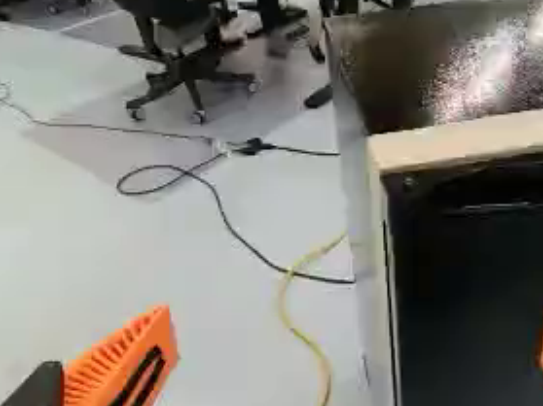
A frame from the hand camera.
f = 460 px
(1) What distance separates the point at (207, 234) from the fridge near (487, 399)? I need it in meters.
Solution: 1.268 meters.
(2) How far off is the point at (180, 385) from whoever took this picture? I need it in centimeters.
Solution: 114.9 centimeters.
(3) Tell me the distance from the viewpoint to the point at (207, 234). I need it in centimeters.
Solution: 162.0 centimeters.
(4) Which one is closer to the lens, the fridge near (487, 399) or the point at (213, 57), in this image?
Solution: The fridge near (487, 399).
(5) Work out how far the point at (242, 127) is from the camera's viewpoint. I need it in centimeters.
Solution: 224.0 centimeters.
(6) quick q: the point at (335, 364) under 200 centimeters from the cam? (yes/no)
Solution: Yes.
